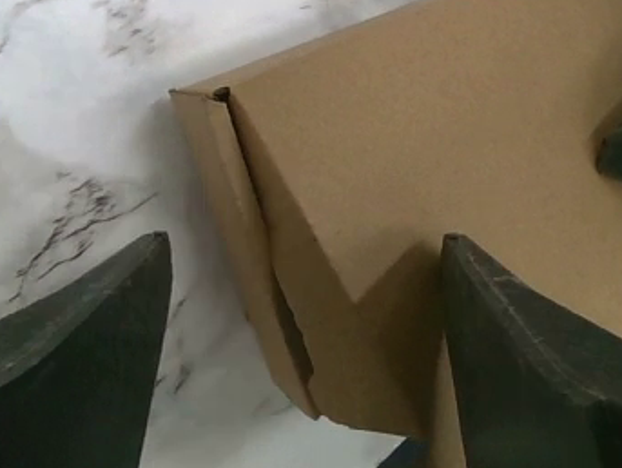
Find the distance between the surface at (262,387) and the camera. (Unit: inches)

7.7 inches

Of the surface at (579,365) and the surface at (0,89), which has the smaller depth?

The surface at (579,365)

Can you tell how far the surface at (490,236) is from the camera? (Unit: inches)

6.3 inches

